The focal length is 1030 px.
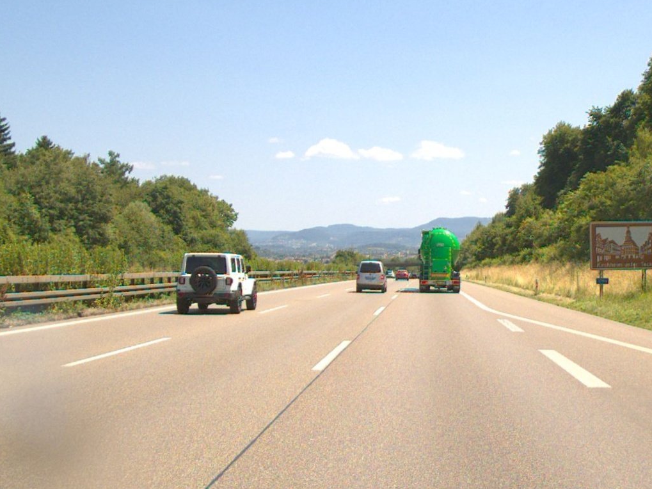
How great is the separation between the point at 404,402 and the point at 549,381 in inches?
123

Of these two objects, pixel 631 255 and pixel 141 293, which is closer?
pixel 141 293

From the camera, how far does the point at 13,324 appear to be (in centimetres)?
2542

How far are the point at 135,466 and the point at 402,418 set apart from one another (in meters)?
3.38

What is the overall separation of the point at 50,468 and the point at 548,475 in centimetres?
374

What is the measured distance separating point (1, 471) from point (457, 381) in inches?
291

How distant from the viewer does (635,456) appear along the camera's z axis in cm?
829

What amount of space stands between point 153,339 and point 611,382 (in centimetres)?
1099

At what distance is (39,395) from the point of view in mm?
12469

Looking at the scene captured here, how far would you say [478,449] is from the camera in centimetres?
867

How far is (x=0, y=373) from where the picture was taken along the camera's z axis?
48.8 ft

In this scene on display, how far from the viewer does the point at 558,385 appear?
1335 centimetres

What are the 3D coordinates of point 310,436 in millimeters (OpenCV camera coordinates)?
(-142, 1673, 9446)

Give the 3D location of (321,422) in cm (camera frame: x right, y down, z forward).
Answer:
(-4, 167, 1015)

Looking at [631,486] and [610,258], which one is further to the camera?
[610,258]

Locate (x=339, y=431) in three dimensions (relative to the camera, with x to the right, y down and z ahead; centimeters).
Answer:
(13, 167, 964)

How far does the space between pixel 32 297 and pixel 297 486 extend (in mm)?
21756

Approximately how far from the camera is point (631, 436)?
30.4ft

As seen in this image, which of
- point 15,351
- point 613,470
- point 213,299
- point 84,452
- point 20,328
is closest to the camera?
point 613,470

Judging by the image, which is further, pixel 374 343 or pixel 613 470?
pixel 374 343

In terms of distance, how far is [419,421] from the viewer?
10.2 m

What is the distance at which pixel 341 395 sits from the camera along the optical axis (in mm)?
12383

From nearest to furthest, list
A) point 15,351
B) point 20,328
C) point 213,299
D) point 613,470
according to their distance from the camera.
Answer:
1. point 613,470
2. point 15,351
3. point 20,328
4. point 213,299
